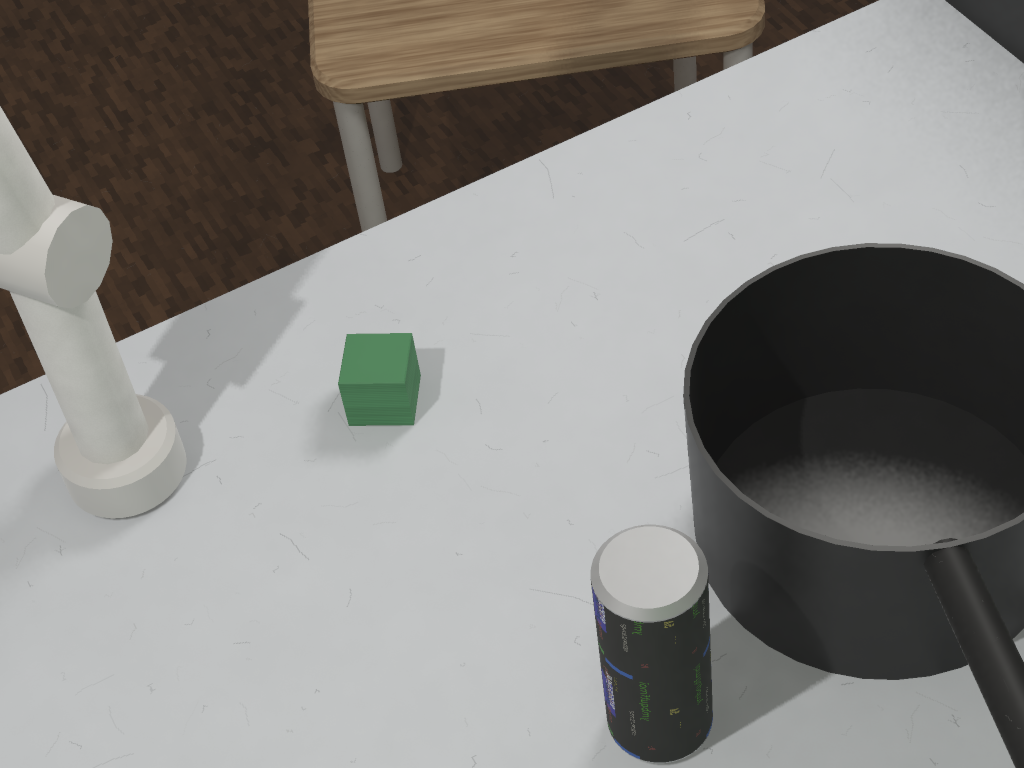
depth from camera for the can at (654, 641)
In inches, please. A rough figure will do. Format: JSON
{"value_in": 32}

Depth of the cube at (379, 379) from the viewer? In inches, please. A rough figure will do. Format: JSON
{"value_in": 41}

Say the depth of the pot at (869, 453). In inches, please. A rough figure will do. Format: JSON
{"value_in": 40}

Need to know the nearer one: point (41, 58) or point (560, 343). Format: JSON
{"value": "point (560, 343)"}

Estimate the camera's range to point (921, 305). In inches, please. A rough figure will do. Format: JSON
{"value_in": 39}

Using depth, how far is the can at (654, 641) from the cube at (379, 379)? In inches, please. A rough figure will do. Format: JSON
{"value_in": 11}

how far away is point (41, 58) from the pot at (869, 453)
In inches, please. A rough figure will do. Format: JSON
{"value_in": 72}

